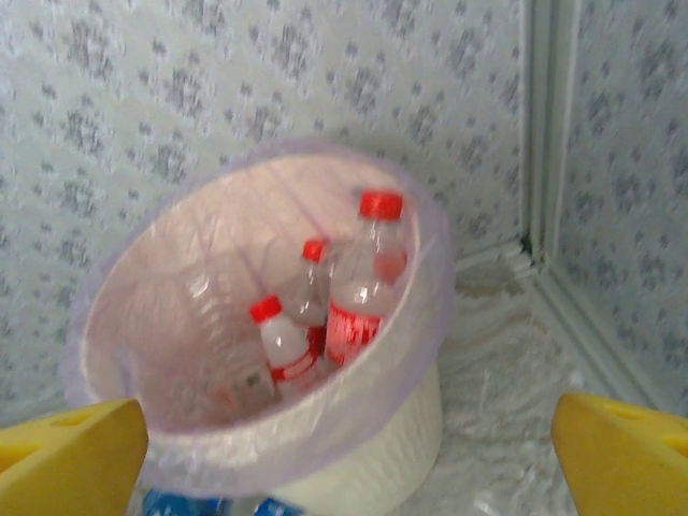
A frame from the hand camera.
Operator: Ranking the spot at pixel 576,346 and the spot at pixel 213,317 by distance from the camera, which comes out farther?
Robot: the spot at pixel 576,346
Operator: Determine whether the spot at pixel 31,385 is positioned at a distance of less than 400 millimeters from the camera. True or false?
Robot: false
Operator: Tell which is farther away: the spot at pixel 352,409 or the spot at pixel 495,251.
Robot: the spot at pixel 495,251
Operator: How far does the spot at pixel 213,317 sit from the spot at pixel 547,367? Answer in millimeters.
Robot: 385 millimeters
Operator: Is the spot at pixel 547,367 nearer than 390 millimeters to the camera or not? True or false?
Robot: false
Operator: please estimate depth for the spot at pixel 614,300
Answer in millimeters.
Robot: 520 millimeters
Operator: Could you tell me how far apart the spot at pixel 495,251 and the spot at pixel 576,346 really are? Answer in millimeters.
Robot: 190 millimeters
